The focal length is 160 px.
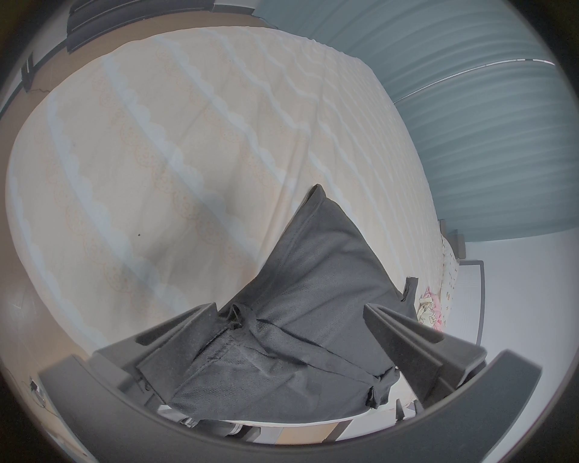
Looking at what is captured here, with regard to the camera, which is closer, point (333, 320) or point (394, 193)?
point (333, 320)

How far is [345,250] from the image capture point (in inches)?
8.11

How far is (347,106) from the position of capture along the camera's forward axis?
0.295 meters

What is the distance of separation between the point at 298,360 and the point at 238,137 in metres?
0.251

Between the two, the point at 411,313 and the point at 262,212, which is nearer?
the point at 262,212

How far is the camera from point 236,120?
0.469 ft

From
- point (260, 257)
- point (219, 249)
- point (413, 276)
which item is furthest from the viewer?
point (413, 276)

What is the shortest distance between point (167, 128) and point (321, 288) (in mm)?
229

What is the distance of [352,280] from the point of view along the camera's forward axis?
21.0 centimetres

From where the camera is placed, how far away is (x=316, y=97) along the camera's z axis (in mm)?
226

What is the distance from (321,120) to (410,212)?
43.4 cm

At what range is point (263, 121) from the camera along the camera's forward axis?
0.162m

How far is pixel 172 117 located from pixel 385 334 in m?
0.229

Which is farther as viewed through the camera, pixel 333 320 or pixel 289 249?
pixel 333 320

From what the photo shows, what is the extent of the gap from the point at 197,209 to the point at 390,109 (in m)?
1.000

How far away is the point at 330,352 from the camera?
0.588 feet

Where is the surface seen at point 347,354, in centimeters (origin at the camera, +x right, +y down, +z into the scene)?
(9.3, 19.6, 20.2)

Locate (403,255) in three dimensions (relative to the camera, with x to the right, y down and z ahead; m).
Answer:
(0.312, 0.066, 0.367)

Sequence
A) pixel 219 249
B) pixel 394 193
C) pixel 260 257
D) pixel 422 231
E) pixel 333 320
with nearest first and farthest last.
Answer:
pixel 219 249 < pixel 260 257 < pixel 333 320 < pixel 394 193 < pixel 422 231

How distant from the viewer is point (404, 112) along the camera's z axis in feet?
2.887

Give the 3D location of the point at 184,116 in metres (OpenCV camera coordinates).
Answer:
(-0.100, -0.110, 0.112)

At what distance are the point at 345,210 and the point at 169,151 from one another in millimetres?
225

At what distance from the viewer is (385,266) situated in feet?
0.970
